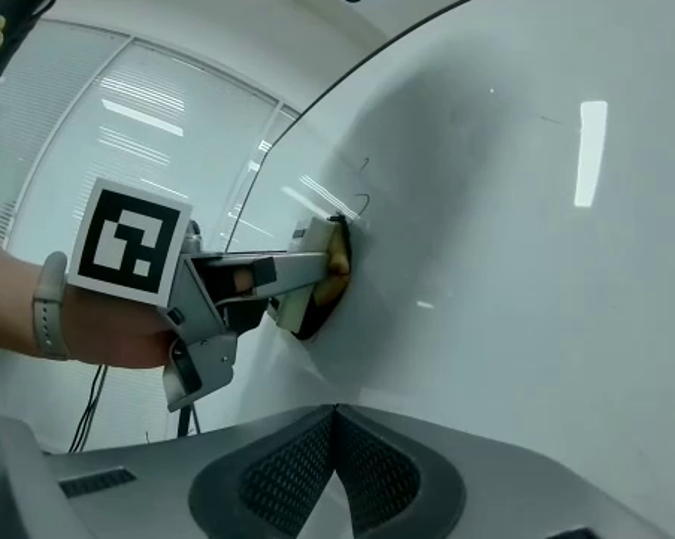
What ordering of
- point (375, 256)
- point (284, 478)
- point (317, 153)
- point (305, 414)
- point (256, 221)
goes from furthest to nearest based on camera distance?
point (256, 221) > point (317, 153) > point (375, 256) > point (305, 414) > point (284, 478)

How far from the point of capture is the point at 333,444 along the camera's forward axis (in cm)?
8.8

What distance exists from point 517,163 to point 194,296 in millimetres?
218

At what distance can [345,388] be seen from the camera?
6.15 inches

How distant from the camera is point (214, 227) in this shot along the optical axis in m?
0.94

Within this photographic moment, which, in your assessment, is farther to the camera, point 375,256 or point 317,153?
point 317,153

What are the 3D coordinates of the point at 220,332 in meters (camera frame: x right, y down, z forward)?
(-0.080, 0.041, 0.140)

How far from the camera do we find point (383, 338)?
0.15m

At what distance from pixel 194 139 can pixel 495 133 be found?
1190 mm

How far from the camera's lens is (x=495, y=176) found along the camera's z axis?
4.82 inches

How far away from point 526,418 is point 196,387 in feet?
0.67

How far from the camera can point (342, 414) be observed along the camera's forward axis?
0.285 ft

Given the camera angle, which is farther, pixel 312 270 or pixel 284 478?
pixel 312 270

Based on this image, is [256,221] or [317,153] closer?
[317,153]

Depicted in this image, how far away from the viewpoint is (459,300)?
0.12 meters

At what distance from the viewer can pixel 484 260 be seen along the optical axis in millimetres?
114

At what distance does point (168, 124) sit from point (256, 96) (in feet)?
1.49

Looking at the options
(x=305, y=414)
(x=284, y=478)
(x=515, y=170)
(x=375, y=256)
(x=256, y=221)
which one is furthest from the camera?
(x=256, y=221)

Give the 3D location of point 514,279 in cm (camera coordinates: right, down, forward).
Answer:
(9.1, 0.4, 9.8)

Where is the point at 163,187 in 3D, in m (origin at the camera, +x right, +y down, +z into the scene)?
(-0.757, -0.372, 0.833)

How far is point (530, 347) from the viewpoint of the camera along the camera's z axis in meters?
0.08

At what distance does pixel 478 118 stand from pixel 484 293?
0.14 metres

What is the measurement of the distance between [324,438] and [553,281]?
130 mm
